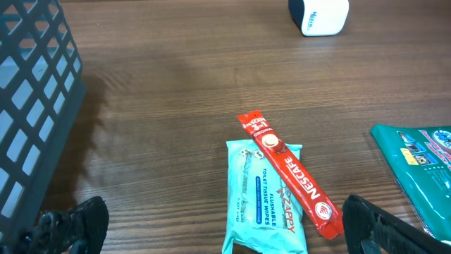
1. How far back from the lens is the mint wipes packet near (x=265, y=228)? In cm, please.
18.8 cm
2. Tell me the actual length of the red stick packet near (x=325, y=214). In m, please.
0.151 m
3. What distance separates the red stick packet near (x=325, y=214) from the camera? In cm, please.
19.8 cm
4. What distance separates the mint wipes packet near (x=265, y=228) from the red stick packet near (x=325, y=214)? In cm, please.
5.5 cm
